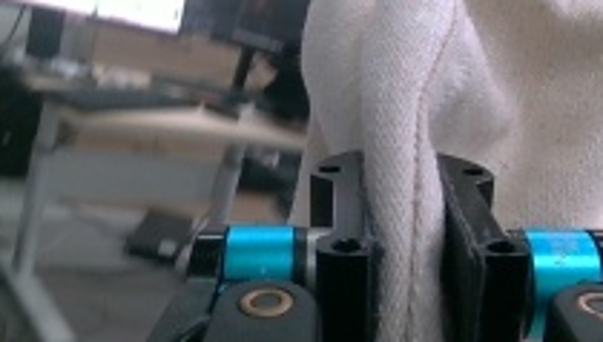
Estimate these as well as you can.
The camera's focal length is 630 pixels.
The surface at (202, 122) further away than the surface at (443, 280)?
Yes.
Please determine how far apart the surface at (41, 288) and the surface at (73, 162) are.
1.1 feet.
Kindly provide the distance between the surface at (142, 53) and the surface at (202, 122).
3.4 feet.
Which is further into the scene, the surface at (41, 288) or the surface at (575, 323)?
The surface at (41, 288).
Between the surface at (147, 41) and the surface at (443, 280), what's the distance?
8.0 feet.
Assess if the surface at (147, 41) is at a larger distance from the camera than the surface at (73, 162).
Yes.
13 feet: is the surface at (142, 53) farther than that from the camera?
No.
